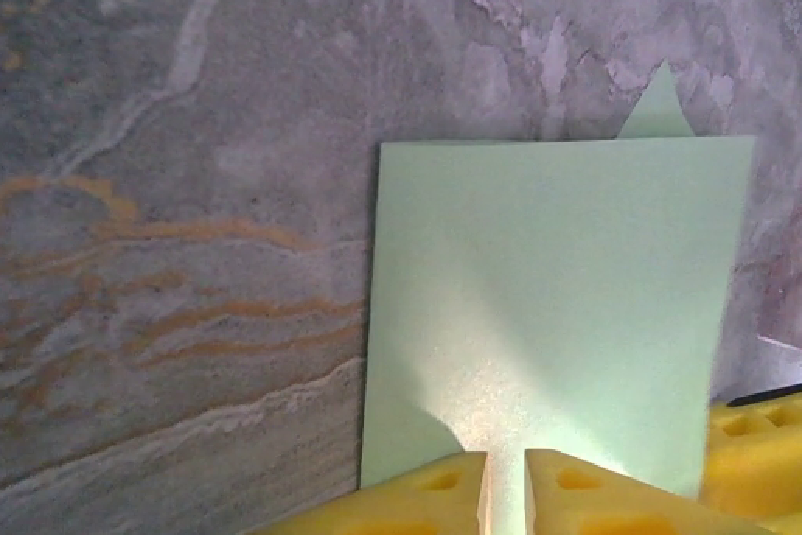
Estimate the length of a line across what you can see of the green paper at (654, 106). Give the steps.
True size ~ 1.1 cm
Opposite edges: (653, 75), (656, 136)
Apparent size = sqrt((656 - 653)**2 + (136 - 75)**2) = 61 px
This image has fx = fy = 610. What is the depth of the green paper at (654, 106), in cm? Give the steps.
Depth = focal length * true size / apparent size = 610 * 1.1 / 61 = 11.0 cm
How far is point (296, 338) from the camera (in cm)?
6.4
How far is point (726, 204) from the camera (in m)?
0.143
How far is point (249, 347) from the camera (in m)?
0.060
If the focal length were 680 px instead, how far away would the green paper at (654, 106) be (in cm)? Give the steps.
Depth = focal length * true size / apparent size = 680 * 1.1 / 61 = 12.3 cm
